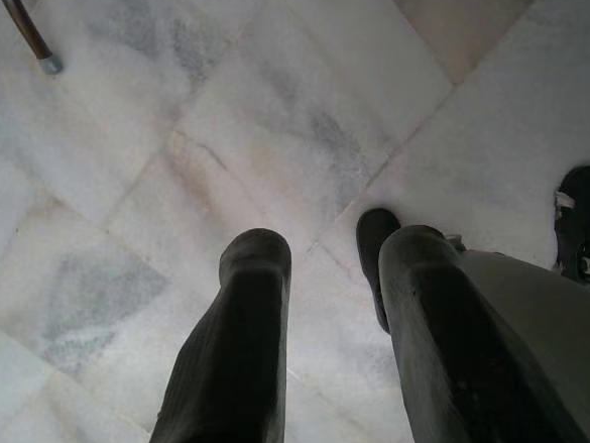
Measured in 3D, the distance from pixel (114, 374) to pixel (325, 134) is 19.7 inches.
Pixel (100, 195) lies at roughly 24.5 inches from the camera.
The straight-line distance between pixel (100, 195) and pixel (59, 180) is 2.6 inches.
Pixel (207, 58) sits 22.9 inches from the camera.
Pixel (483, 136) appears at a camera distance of 22.2 inches.
